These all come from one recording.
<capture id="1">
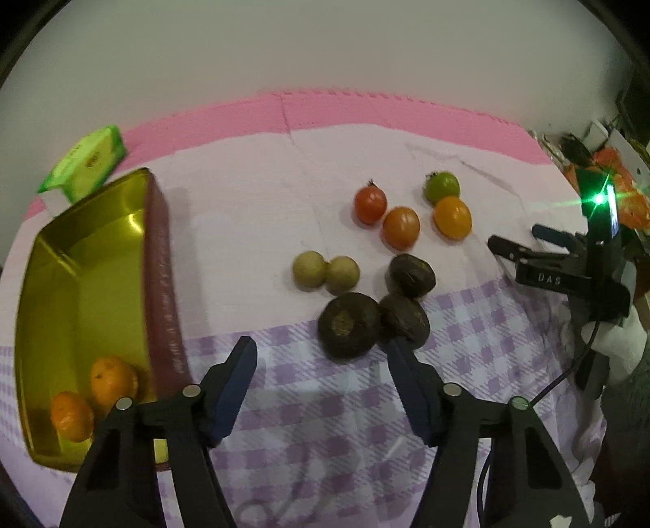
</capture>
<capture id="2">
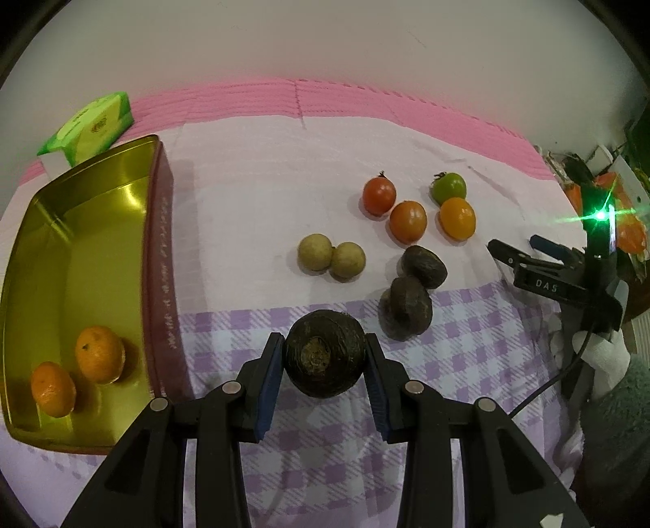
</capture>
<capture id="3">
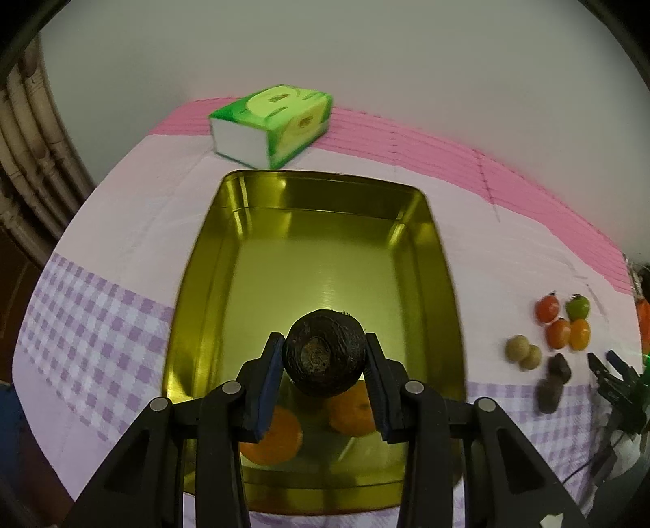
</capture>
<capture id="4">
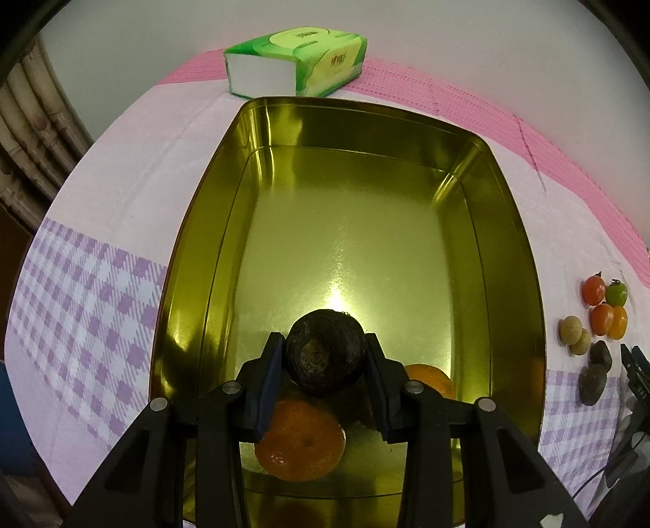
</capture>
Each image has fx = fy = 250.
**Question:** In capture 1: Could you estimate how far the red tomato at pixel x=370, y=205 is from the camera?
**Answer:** approximately 0.194 meters

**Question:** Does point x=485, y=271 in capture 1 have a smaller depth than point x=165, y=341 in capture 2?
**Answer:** no

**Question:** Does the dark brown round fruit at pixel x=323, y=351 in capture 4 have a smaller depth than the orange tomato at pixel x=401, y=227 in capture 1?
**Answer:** yes

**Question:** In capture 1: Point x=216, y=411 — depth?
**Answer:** approximately 0.066 meters

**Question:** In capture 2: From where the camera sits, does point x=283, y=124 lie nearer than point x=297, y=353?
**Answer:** no

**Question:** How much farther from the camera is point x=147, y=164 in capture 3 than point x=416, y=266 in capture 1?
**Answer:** 0.098 meters

